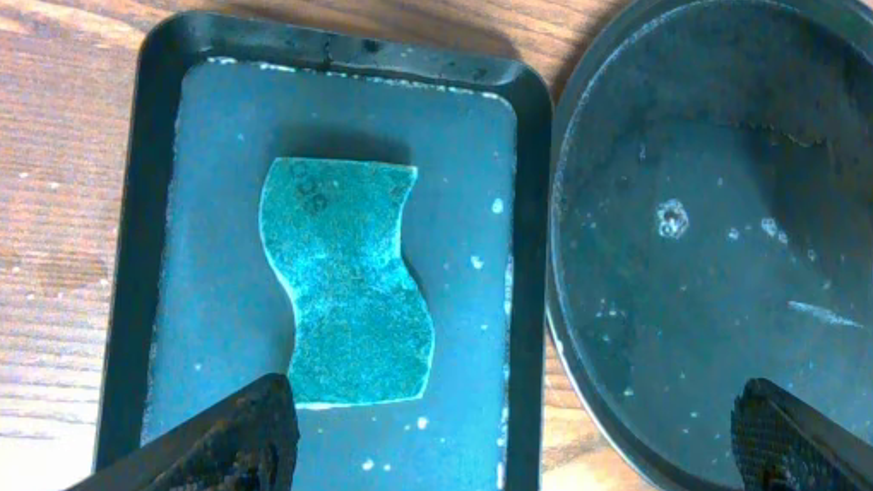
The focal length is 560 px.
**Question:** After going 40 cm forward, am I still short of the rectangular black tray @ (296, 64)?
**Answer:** no

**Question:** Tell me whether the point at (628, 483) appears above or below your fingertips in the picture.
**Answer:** below

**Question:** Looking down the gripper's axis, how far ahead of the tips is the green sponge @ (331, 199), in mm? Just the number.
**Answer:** 167

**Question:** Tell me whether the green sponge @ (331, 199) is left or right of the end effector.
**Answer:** left

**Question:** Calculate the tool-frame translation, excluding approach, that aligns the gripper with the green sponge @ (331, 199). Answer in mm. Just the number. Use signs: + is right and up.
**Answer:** [-87, -39]

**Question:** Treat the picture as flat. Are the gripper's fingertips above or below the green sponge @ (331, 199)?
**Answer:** below

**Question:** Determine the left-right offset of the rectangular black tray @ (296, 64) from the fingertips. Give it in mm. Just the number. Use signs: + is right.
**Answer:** -113

